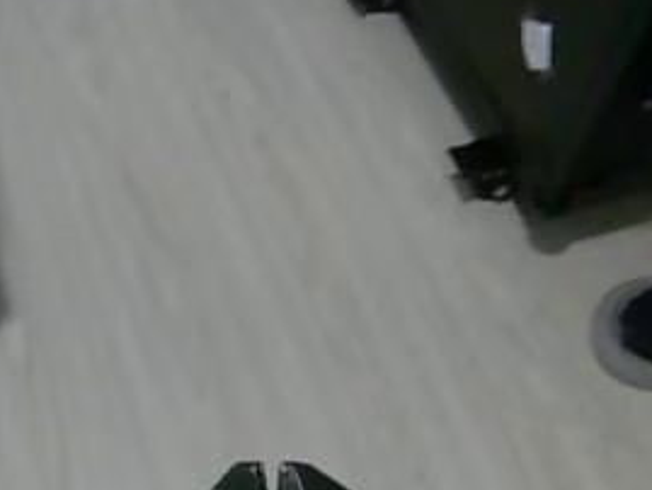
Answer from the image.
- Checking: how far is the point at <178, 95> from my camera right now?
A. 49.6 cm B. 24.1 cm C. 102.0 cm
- C.
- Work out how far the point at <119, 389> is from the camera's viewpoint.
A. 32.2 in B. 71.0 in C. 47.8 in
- A.
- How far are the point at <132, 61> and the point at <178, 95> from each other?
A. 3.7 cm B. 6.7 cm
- B.
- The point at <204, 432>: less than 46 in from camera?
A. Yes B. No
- A.
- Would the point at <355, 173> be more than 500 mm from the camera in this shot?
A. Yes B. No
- A.
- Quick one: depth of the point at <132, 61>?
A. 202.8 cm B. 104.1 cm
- B.
